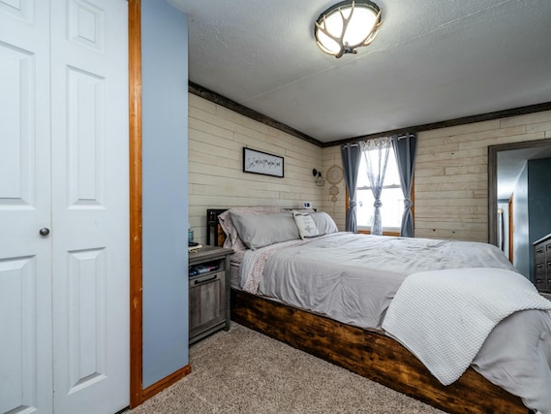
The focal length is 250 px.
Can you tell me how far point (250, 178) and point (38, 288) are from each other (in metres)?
2.60

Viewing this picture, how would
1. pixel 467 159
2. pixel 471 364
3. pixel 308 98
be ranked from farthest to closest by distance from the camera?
pixel 467 159 > pixel 308 98 > pixel 471 364

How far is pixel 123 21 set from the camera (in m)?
1.39

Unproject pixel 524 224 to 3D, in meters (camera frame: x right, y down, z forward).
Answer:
(3.40, 0.24, 3.52)

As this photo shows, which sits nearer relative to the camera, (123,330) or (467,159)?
(123,330)

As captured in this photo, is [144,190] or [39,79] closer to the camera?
[39,79]

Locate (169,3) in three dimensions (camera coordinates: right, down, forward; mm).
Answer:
(-690, -1327, 1624)

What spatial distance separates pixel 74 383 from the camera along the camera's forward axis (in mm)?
1200

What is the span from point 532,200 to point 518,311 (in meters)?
3.24

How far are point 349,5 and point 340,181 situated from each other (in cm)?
348

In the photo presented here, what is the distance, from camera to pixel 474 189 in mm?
3752

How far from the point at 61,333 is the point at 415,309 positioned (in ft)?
6.04

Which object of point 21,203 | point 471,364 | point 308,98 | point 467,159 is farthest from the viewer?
point 467,159

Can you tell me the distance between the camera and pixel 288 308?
210 centimetres

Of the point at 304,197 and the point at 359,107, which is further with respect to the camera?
the point at 304,197

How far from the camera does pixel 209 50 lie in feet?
7.17

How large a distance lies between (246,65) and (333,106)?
1421 millimetres

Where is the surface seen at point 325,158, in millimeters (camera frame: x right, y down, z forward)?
(1019, -985, 5141)

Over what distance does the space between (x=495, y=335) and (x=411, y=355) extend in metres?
0.45

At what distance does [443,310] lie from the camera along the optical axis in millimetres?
1384

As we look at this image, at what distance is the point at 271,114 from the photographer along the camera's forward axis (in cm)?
369

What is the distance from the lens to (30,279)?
1.08 meters

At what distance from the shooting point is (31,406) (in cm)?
109
